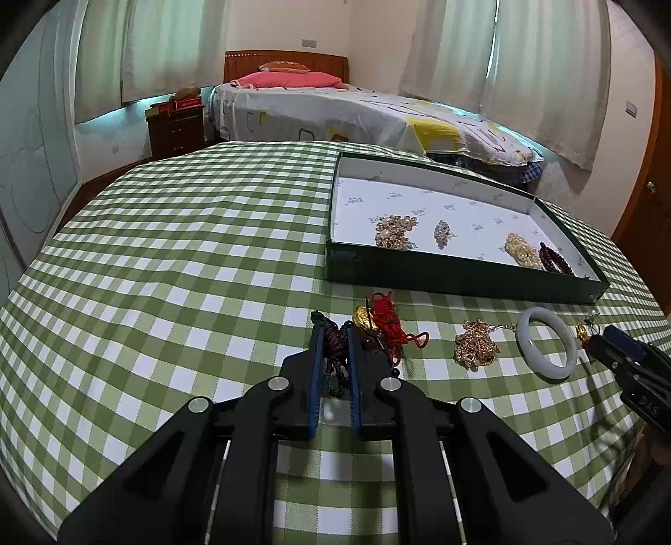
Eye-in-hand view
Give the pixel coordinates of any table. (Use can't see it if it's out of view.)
x=168, y=294

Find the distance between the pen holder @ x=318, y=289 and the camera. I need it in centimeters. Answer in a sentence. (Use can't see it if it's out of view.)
can't see it

